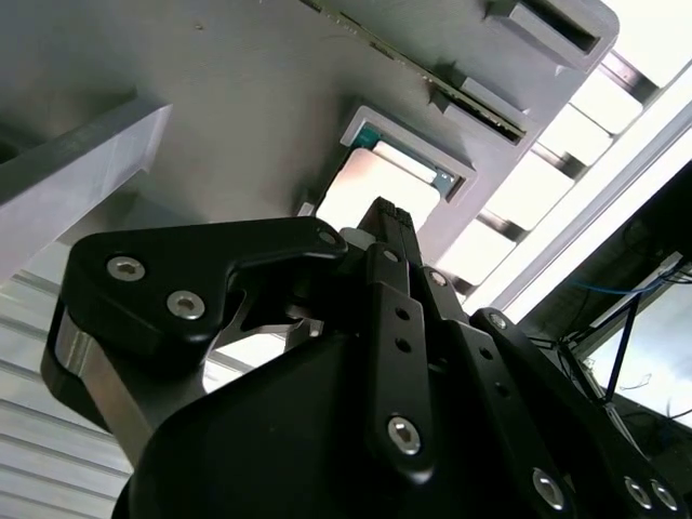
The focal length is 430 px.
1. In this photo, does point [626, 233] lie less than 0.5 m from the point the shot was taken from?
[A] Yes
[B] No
[B]
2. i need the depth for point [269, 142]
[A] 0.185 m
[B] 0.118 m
[A]
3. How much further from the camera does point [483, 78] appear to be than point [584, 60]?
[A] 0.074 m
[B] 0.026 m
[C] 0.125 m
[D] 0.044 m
[B]
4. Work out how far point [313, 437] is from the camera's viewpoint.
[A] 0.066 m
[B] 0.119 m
[A]
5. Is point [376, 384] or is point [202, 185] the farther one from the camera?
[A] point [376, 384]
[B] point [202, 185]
[B]
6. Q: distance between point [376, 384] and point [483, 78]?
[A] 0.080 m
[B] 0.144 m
[B]
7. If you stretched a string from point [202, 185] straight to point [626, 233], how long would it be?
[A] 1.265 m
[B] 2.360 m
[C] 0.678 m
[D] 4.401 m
[A]
